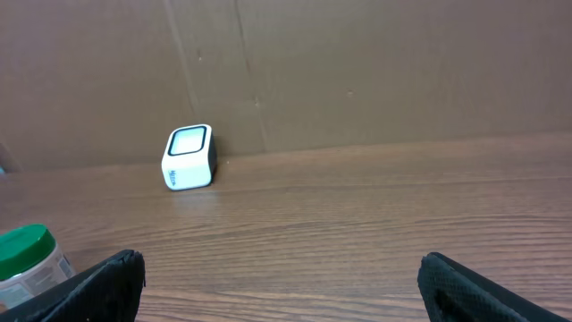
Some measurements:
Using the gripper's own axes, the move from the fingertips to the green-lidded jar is 27.5 centimeters left, 17.1 centimeters down and 16.7 centimeters forward.
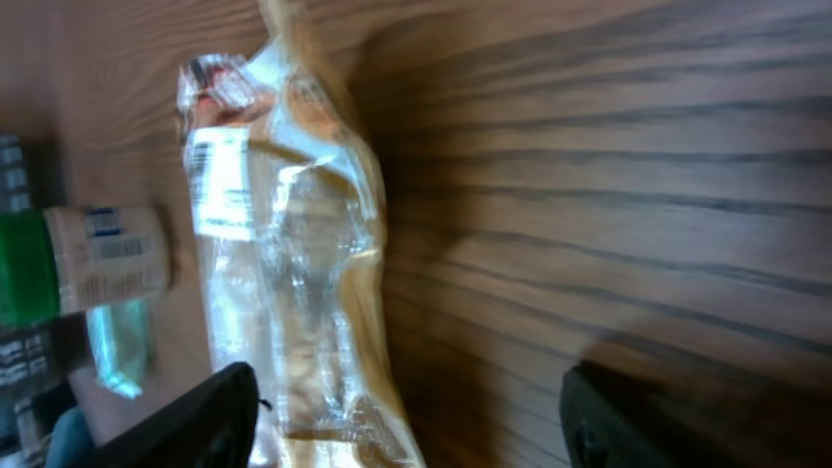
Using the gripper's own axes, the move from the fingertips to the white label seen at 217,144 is 6.6 centimeters left, 3.9 centimeters up and 7.0 centimeters forward.
